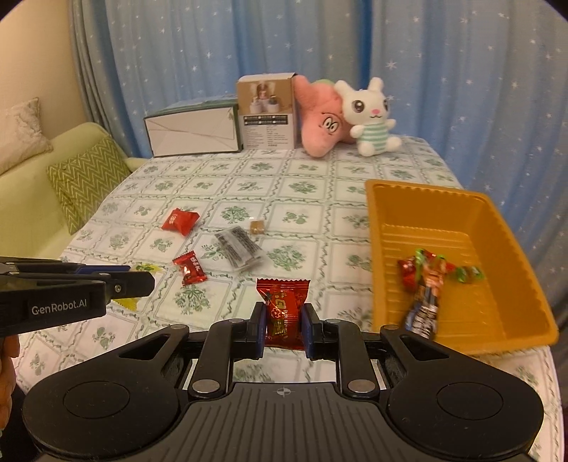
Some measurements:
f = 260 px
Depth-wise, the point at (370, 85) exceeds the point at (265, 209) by 3.4 in.
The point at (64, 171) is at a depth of 35.2 in.
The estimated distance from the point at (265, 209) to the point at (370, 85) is 16.1 in.
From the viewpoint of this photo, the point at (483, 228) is 12.5 in away.
